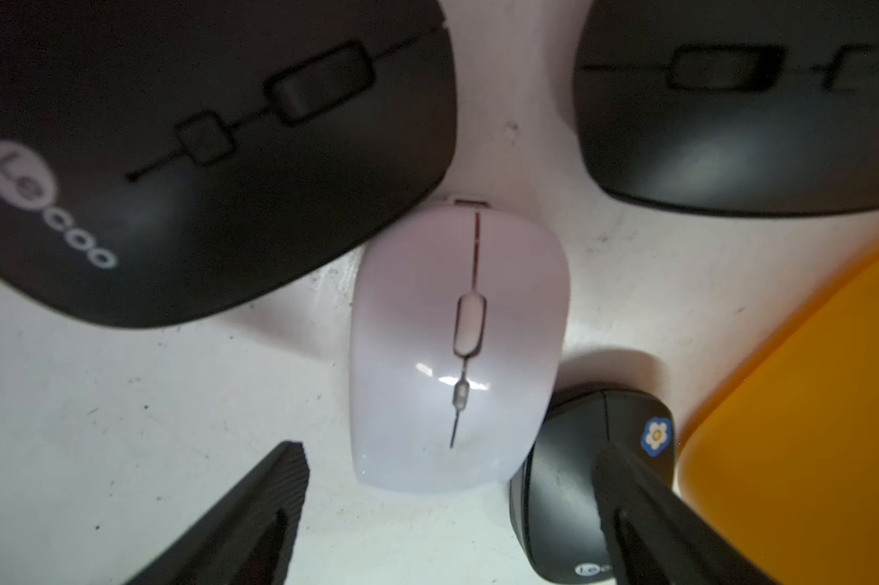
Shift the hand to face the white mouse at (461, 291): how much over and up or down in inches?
Correction is 0.1 in right and 1.8 in up.
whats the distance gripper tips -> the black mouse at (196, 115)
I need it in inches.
Something like 3.6 in.
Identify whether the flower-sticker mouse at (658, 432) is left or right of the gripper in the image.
Right, that's it.
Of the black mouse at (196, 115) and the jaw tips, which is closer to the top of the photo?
The black mouse at (196, 115) is nearer the top of the photo than the jaw tips.
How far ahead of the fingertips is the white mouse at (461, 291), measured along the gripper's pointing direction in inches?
Something like 0.3 in.
